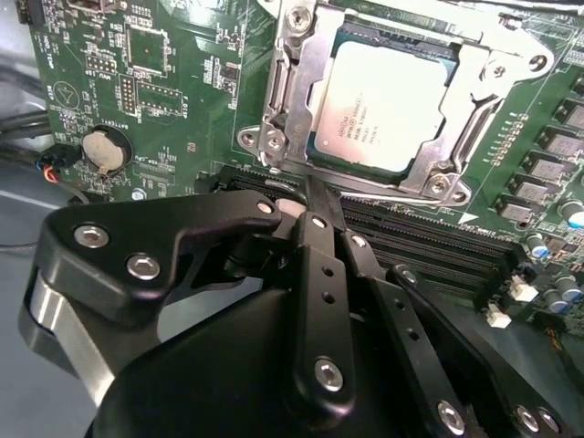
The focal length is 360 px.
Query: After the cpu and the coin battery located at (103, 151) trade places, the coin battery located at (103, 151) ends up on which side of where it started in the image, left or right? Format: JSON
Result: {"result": "right"}
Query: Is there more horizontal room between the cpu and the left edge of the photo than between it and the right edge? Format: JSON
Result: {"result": "yes"}
